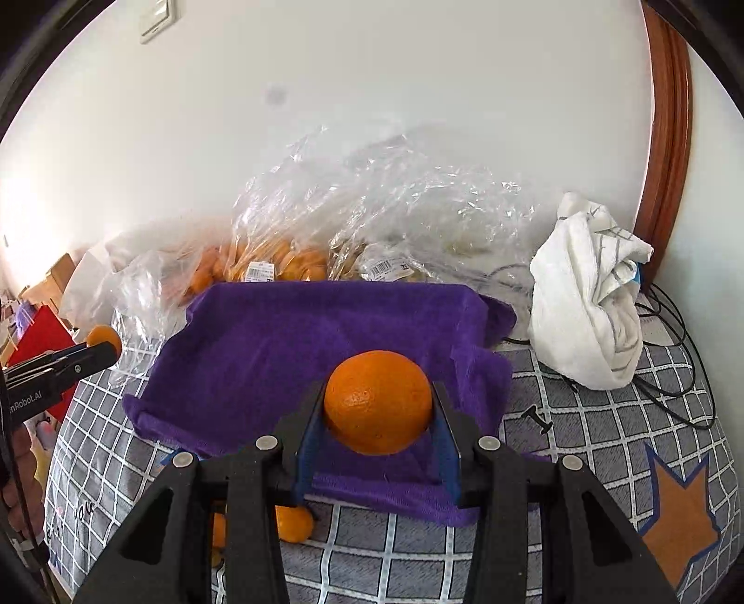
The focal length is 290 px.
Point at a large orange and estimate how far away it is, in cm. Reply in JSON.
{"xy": [378, 393], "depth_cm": 9.5}
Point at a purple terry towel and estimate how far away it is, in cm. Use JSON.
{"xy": [246, 357], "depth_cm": 29.1}
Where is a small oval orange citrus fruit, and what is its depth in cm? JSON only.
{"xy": [295, 523], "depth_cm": 15.4}
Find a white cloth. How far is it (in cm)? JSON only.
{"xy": [585, 324], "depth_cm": 19.7}
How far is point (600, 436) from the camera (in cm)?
18.0
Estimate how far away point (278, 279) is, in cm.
35.8
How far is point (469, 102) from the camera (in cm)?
28.5
